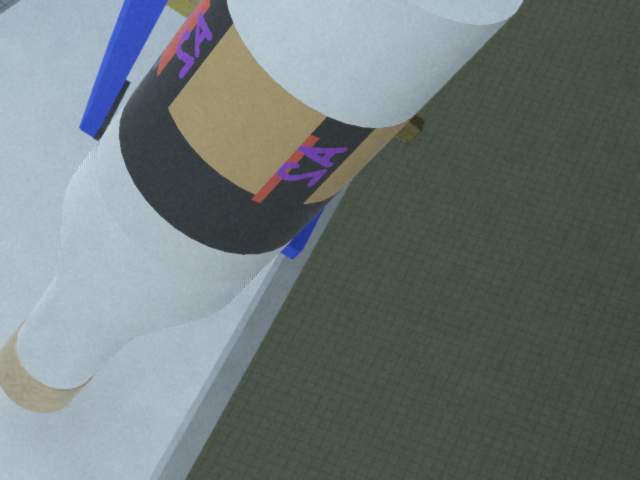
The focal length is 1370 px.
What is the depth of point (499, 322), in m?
1.522
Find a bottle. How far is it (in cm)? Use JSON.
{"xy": [228, 166], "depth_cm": 34.2}
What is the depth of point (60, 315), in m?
0.426
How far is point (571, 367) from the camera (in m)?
1.483
